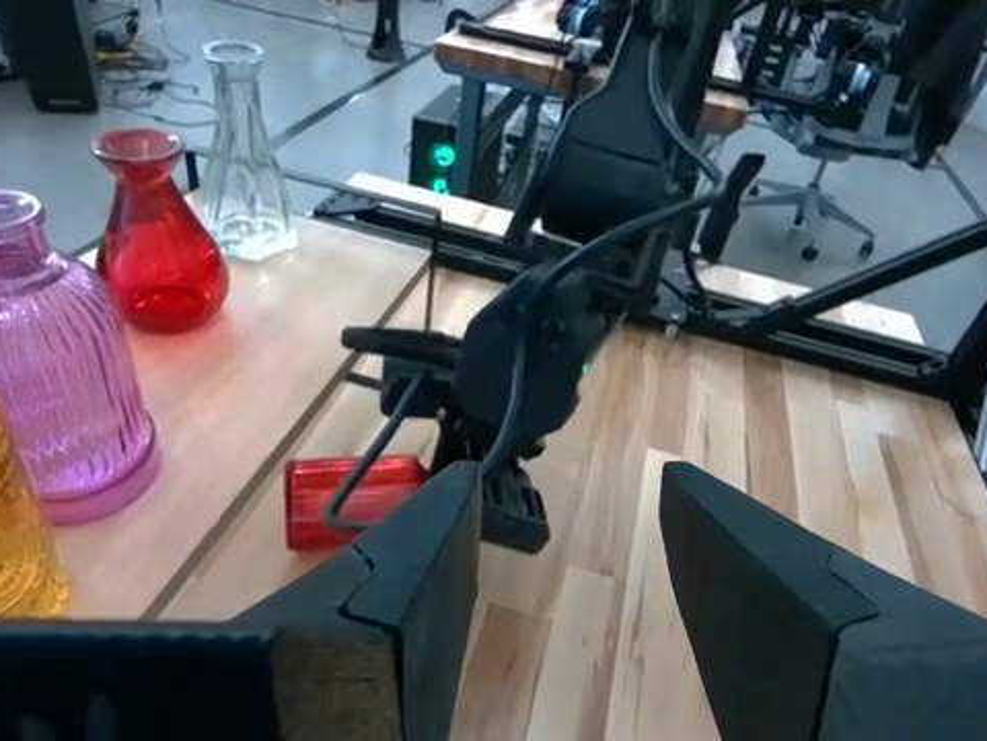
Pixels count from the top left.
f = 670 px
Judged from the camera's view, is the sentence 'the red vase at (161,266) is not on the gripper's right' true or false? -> true
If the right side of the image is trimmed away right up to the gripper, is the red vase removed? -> no
